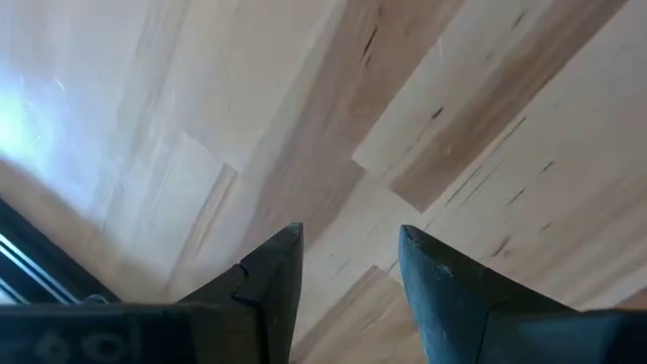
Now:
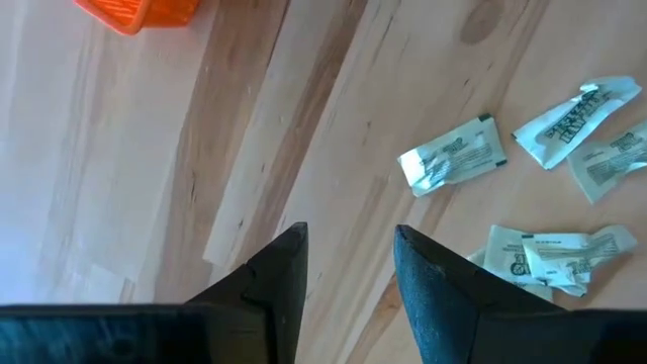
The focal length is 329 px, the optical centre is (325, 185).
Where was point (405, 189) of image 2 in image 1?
out of view
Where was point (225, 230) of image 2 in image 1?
[404, 121]
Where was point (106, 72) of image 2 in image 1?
out of view
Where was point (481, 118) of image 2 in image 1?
out of view
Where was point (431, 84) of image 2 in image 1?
out of view
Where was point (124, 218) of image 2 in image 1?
[244, 73]
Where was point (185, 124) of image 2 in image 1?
out of view
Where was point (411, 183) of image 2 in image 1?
out of view
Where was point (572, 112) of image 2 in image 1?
out of view
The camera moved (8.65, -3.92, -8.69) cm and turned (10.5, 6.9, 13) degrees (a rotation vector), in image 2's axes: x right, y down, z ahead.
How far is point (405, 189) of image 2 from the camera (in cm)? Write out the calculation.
Match in image 1: out of view, so can't triangulate
Estimated depth ≈ 21.4 cm
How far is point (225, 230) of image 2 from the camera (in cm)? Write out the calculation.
Match in image 1: (404, 121)
Lens distortion: small
With the camera's turn undone = (404, 121) rotated by (-10.5, -6.9, -13) degrees = (353, 171)
Parallax in x = 353 - 225 = 128 px
Pixels from centre = 353 - 325 = 28 px
Depth = (focal length · move right - pixels from centre · move ahead) / parallax = (329 · 8.65 - 28 · (-8.69)) / 128 = (2845.85 - (-243.32)) / 128 = 3089.17 / 128 = 24.1 cm
